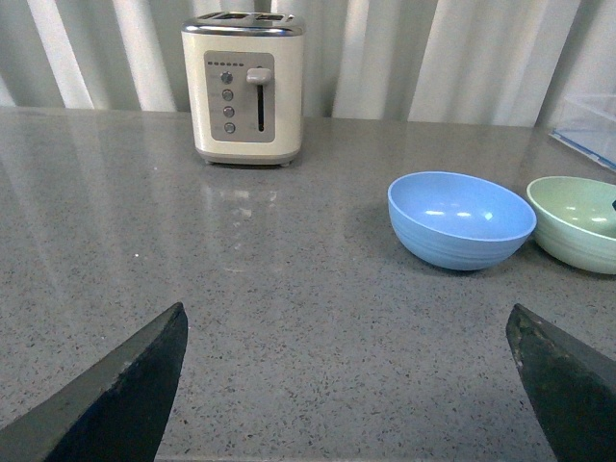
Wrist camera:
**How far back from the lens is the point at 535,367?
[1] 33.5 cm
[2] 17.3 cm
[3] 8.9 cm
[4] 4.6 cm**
3

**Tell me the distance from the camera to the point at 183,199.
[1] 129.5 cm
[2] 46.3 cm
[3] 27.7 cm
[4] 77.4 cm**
2

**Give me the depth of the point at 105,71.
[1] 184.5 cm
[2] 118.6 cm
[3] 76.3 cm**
3

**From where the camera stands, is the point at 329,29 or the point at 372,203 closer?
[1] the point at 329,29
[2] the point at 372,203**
2

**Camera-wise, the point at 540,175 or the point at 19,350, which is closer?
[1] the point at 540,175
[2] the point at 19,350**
2

